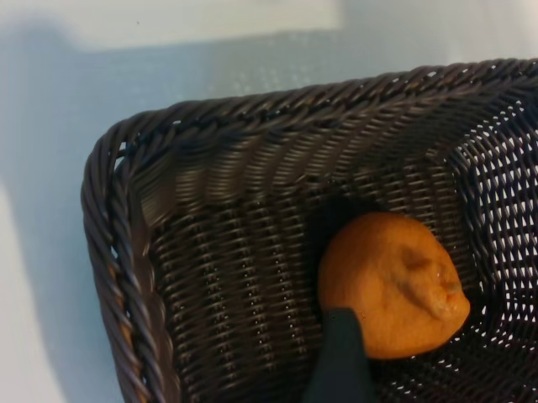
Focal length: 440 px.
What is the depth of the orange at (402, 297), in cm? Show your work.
Actual span ≈ 6.8 cm
Opposite edges: (339, 232), (445, 341)
Apparent span = √((445 - 339)² + (341 - 232)²) = 152 px
Distance = focal length · actual span / apparent span = 440 · 6.8 / 152 = 19.7 cm
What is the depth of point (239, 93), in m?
0.218
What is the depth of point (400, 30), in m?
0.270
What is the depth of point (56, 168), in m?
0.182
